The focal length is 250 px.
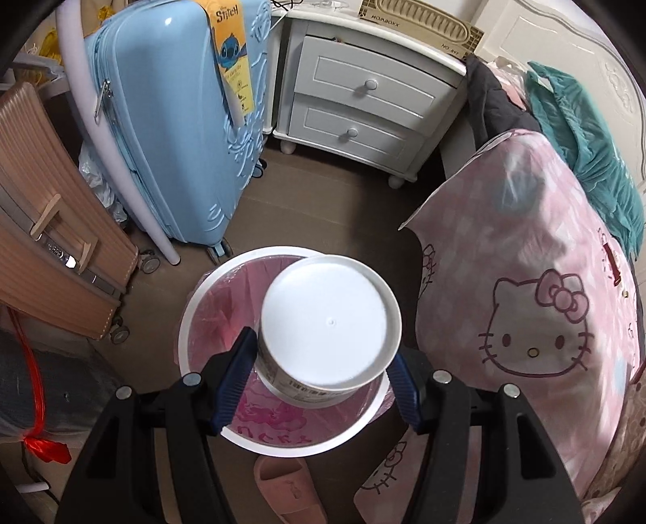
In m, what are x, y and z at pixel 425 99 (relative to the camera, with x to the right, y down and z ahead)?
(0.258, -0.417, 0.459)

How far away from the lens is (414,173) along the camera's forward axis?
0.706 meters

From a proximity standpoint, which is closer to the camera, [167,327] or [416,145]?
[167,327]

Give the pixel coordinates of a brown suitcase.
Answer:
(44,225)

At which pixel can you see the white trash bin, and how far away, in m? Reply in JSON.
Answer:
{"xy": [189, 322], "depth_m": 0.259}

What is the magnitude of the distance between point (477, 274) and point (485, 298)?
0.042 metres

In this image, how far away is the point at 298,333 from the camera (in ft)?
0.266

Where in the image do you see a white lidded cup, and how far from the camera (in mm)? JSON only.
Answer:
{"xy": [329, 327], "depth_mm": 83}

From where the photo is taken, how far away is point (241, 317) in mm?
390

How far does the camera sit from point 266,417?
303 mm

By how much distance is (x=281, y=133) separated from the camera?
683 mm

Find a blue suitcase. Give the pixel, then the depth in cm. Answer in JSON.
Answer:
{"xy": [177, 120], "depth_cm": 22.7}

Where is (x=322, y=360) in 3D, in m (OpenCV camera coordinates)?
(0.001, 0.029, 0.077)

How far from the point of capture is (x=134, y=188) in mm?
302

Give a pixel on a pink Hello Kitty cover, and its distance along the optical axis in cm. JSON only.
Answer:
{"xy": [525, 315], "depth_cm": 21.3}

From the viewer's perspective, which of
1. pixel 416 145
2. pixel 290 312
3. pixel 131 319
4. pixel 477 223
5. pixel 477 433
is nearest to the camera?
pixel 290 312

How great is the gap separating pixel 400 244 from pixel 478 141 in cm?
39.7

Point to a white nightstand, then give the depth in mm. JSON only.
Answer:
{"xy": [363, 96], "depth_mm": 502}

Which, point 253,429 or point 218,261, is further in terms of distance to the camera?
point 218,261

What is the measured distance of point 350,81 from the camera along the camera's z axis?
47.2cm

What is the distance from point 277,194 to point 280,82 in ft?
1.147

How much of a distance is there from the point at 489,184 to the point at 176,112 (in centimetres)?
46.3

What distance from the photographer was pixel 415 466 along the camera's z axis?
282mm
